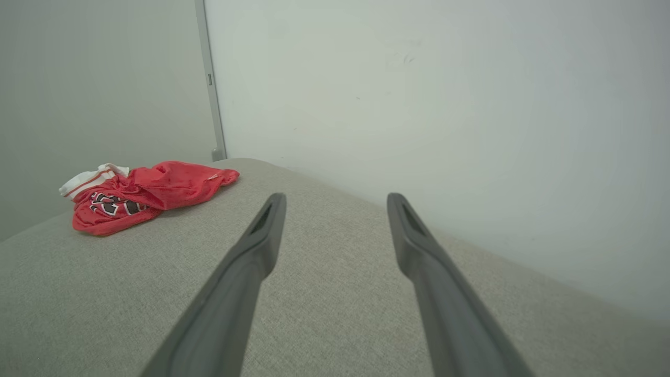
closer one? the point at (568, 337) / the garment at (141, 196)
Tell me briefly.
The nearer one is the point at (568, 337).
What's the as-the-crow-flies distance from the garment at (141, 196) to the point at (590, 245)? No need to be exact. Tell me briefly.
It's about 74cm.
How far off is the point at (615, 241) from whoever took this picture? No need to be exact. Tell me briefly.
40cm.
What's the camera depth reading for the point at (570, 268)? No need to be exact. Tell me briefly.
Close to 45cm.
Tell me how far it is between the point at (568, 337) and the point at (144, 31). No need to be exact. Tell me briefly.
My estimate is 109cm.
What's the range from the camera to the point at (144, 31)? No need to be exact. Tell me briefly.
71cm or so.
